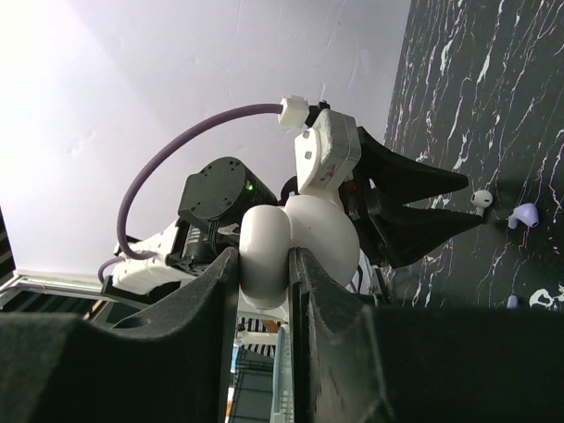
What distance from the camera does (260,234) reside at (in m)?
0.14

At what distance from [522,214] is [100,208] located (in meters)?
0.92

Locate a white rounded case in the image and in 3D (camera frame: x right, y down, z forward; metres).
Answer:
[304,234], at (0.009, 0.010, 0.152)

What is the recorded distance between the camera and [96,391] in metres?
0.04

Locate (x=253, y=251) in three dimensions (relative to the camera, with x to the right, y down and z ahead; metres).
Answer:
(-0.011, 0.015, 0.138)

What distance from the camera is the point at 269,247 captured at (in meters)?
0.14

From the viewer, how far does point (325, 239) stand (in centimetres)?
15.4

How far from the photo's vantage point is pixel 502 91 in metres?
0.31

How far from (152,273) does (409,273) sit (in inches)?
13.54

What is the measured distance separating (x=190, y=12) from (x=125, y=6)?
132mm

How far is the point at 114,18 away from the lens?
736mm

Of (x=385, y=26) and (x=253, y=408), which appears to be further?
(x=253, y=408)

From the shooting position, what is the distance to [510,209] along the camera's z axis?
282 mm

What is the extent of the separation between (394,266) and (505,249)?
0.09 m

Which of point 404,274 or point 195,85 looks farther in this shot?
point 195,85

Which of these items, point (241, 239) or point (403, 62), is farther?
point (403, 62)

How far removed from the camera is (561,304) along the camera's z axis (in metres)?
0.22

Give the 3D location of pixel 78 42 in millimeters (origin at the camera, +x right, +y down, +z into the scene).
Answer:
(-427, -355, 760)
